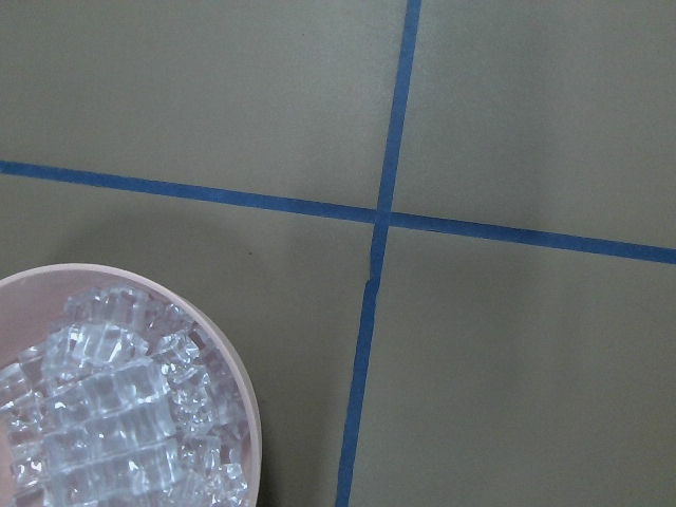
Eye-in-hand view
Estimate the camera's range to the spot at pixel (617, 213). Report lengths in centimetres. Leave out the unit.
33
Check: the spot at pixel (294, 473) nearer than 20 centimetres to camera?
no
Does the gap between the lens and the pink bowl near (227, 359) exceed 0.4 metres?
no
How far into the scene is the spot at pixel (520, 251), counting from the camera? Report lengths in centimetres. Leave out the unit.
34
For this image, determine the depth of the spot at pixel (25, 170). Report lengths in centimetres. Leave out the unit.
37
